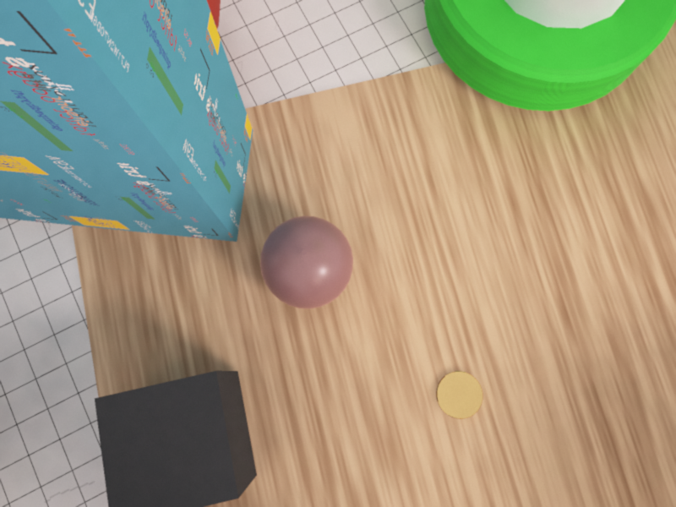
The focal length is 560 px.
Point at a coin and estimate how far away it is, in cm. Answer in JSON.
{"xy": [459, 395], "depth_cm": 24.6}
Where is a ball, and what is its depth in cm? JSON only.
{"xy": [307, 262], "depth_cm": 22.0}
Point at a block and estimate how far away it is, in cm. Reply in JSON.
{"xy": [177, 443], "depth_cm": 20.0}
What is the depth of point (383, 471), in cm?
24.1
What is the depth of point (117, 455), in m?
0.199
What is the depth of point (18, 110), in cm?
13.7
